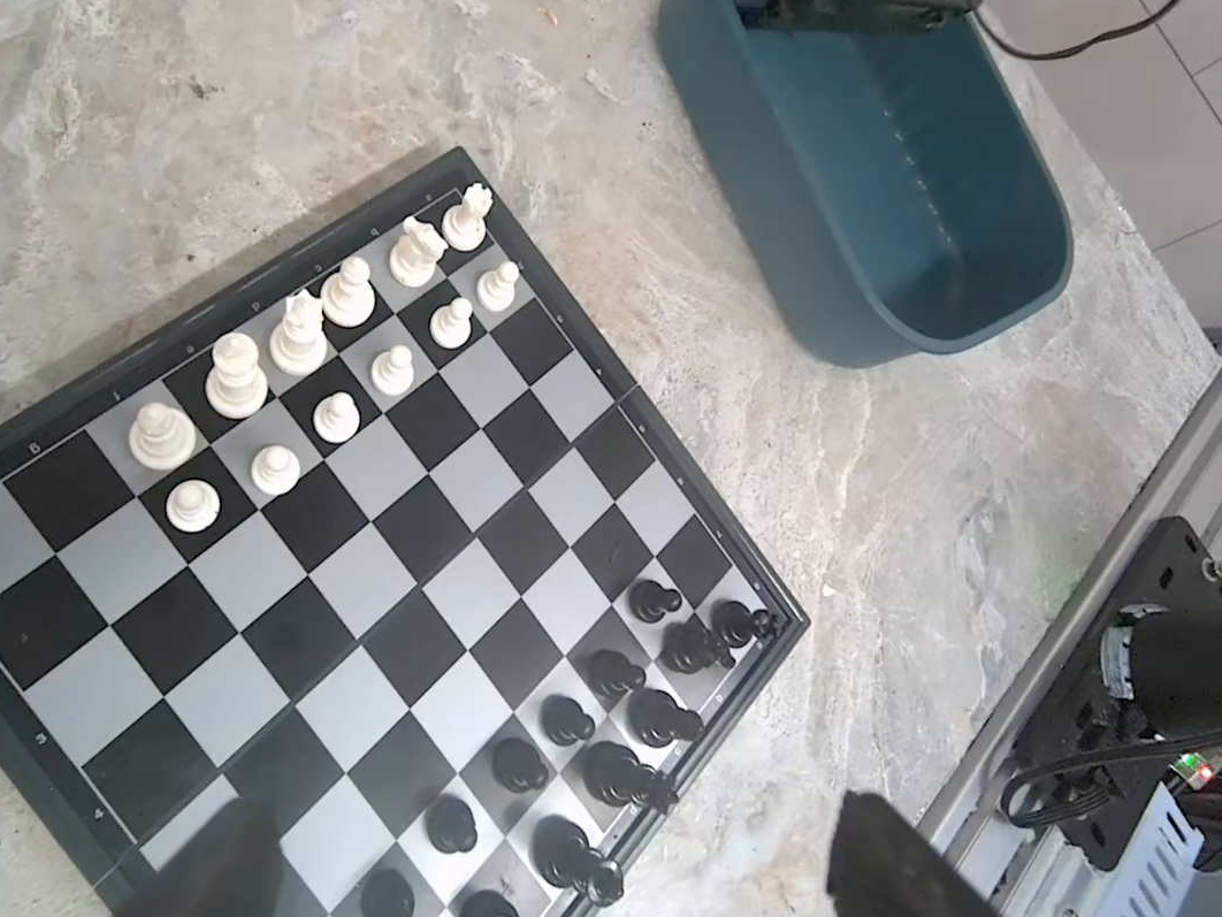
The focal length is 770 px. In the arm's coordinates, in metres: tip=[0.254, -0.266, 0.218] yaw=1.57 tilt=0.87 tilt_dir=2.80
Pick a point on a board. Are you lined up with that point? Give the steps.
Board: pixel (313, 655)
Where the gripper would land if lowered straight down: (341, 740)
Error right in the picture ≈ -0.012 m
Error up in the picture ≈ 0.026 m
Picture right, in the arm's axes = (cos(yaw), sin(yaw)) = (cos(1.57), sin(1.57)) = (0.001, 1.000)
Picture up, in the arm's axes = (-sin(yaw), cos(yaw)) = (-1.000, 0.001)
Move = error right × picture right + error up × picture up = -0.012 × (0.001, 1.000) + 0.026 × (-1.000, 0.001) = (-0.026, -0.012) m
Goal = tip + move = (0.254, -0.266) + (-0.026, -0.012) = (0.228, -0.278) m
Length of the move = √((-0.026)² + (-0.012)²) = 0.029 m
Lined up (within 0.02 m)? 0.029 ≥ 0.02, so no
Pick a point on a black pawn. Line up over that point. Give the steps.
Black pawn: pixel (658, 717)
Where the gripper would land if lowered straight down: (341, 740)
Error right in the picture ≈ 0.120 m
Error up in the picture ≈ 0.004 m
Picture right, in the arm's axes = (cos(yaw), sin(yaw)) = (cos(1.57), sin(1.57)) = (0.001, 1.000)
Picture up, in the arm's axes = (-sin(yaw), cos(yaw)) = (-1.000, 0.001)
Move = error right × picture right + error up × picture up = 0.120 × (0.001, 1.000) + 0.004 × (-1.000, 0.001) = (-0.004, 0.120) m
Goal = tip + move = (0.254, -0.266) + (-0.004, 0.120) = (0.250, -0.146) m
Length of the move = √((-0.004)² + 0.120²) = 0.120 m
Lined up already (within 0.02 m)? 0.120 ≥ 0.02, so no
